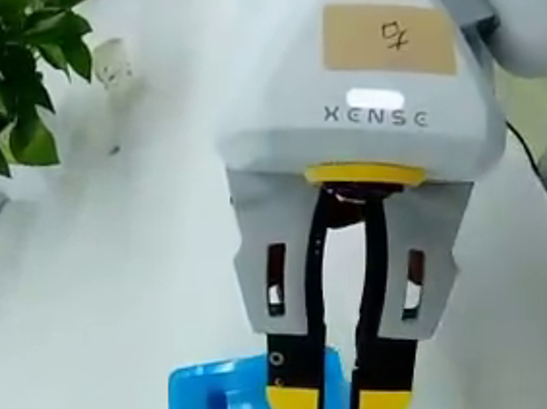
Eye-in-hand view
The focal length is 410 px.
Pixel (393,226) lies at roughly 5.4 inches from the camera.
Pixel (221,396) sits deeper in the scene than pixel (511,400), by 2.3 inches.
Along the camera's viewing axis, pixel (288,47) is 2.9 inches out.
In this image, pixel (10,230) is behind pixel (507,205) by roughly 7.0 inches.
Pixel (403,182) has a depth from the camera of 3.2 inches.
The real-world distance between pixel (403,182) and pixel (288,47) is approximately 1.4 inches.
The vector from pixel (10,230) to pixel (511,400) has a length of 25.3 inches.
